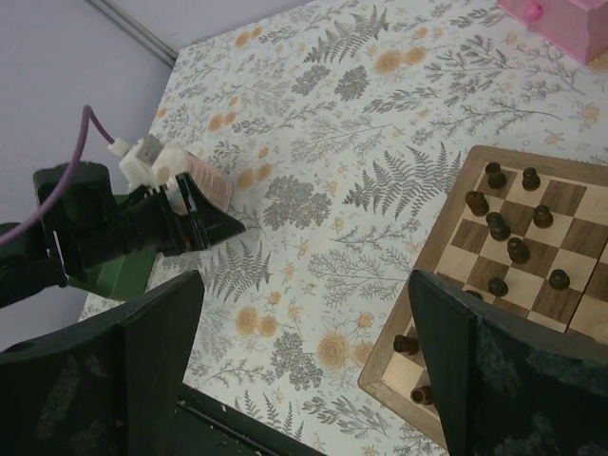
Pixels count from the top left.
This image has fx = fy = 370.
Input: Relative to the gripper, is the dark pawn at (x=497, y=180) on the left? Return a boolean.
Output: False
Input: Current distance from fingertips to the board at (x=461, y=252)? Give it in meters.
Output: 0.272 m.
Input: How much does the wrist need to advance for the fingertips to be even with the dark pawn at (x=497, y=180)? Give it in meters.
Output: 0.190 m.
